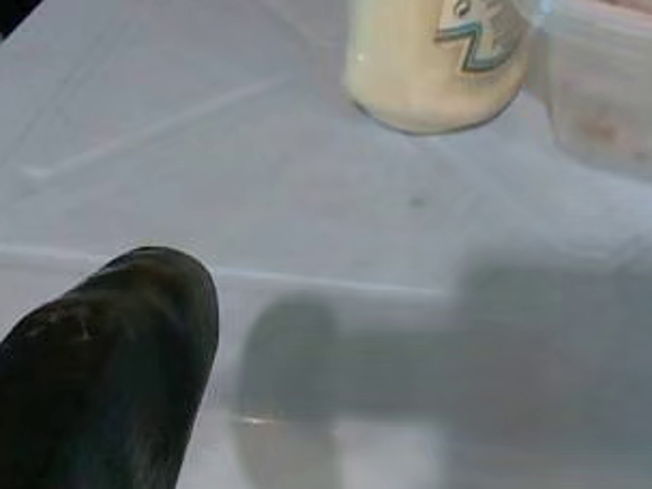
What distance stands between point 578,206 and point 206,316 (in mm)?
134

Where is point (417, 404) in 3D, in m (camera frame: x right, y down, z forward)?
(0.018, 0.032, 0.175)

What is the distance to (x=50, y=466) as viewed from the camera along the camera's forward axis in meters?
0.066

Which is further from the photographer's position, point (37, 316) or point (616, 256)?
point (616, 256)

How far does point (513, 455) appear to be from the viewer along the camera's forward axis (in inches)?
6.55

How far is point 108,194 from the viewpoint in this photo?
0.729 ft

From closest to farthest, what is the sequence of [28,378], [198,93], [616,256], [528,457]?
[28,378] < [528,457] < [616,256] < [198,93]

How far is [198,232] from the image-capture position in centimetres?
21.1

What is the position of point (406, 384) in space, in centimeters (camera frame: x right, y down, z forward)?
(1.7, 2.9, 17.8)

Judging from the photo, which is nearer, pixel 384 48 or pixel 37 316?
pixel 37 316

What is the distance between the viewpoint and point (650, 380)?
17.3 cm

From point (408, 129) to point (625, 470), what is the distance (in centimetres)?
10.8

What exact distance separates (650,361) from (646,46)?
0.070 m

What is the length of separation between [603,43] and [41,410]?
6.39 inches

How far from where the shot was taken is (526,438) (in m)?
0.167

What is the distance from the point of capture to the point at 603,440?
6.49 inches

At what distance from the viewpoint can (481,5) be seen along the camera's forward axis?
20.7 cm

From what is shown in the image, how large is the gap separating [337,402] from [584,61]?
0.323 ft

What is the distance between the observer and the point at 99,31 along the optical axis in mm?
286

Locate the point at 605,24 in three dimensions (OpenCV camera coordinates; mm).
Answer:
(62, -49, 190)

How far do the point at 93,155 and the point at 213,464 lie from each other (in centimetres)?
9.3

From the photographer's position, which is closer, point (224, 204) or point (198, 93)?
point (224, 204)

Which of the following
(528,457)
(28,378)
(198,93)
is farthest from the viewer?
(198,93)
